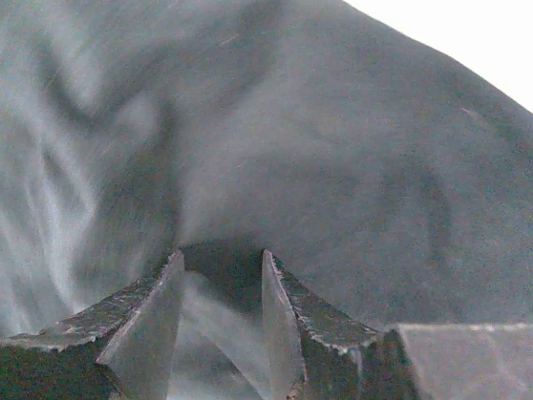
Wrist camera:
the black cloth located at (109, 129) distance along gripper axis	3cm
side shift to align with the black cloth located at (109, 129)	Left 4cm
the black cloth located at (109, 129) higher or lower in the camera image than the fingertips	Higher
